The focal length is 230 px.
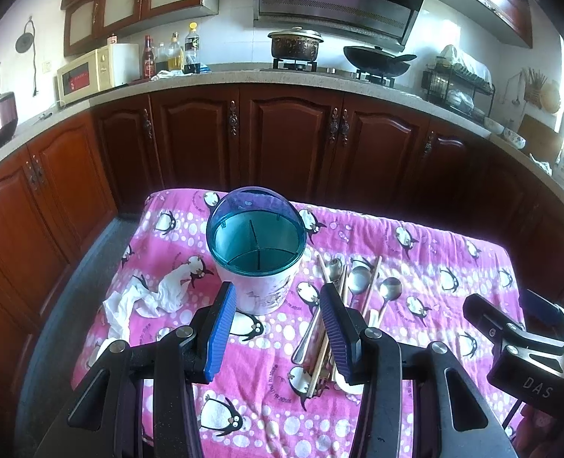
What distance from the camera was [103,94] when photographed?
706 millimetres

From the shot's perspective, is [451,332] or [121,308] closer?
[121,308]

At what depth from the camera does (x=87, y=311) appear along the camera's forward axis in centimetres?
73.3

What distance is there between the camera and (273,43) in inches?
31.34

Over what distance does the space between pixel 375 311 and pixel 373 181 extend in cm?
79.5

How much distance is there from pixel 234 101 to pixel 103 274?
3.369 ft

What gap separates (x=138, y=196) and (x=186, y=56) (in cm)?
78.3

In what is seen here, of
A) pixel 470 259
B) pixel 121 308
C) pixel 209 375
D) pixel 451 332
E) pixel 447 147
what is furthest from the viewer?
pixel 447 147

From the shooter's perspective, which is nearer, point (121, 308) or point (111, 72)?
point (121, 308)

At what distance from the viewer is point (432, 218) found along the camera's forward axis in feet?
3.567

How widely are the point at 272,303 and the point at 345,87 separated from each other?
0.795 metres

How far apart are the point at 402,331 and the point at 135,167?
4.077 feet

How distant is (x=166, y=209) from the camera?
16.94 inches

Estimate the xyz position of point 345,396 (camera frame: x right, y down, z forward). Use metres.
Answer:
(0.081, 0.209, 0.226)

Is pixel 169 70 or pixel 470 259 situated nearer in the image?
pixel 470 259

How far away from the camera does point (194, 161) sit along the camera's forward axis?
966 mm

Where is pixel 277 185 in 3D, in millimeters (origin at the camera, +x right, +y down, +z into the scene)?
(-19, -198, 1038)

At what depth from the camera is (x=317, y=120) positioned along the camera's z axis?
0.832 metres

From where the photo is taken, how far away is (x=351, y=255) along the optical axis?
40.7cm

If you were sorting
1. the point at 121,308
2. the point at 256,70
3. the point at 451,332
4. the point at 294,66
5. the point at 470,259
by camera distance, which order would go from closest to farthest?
the point at 121,308 → the point at 451,332 → the point at 470,259 → the point at 256,70 → the point at 294,66

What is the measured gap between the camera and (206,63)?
110.2 cm

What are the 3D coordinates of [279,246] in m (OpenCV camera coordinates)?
(-0.004, 0.023, 0.316)

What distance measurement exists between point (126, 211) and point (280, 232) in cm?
126.2
